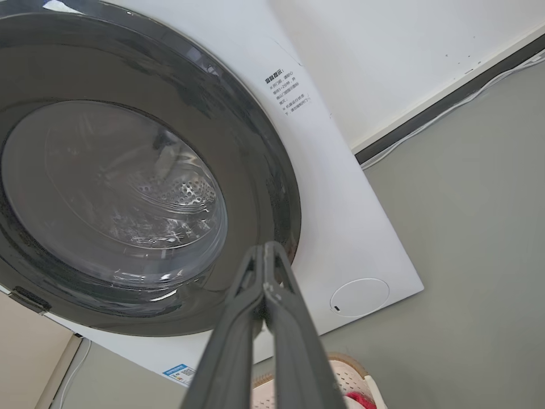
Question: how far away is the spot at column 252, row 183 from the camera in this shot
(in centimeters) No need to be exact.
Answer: 31

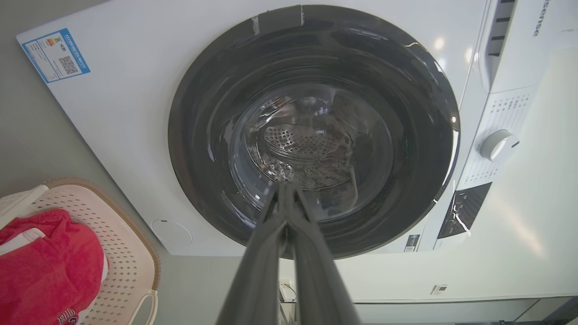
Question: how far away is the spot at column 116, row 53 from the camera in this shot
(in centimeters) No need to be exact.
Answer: 31

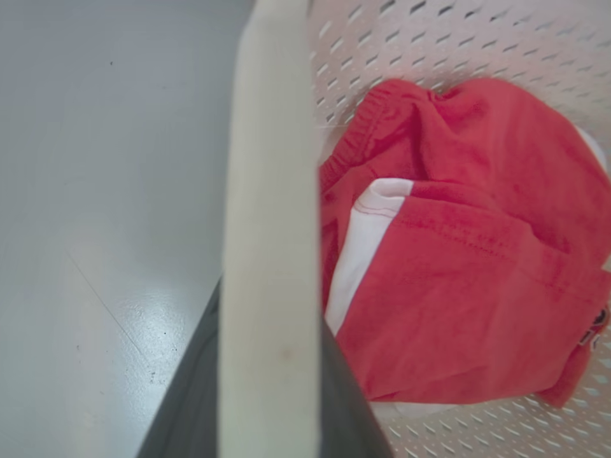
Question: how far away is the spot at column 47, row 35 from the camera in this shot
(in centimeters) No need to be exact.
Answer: 22

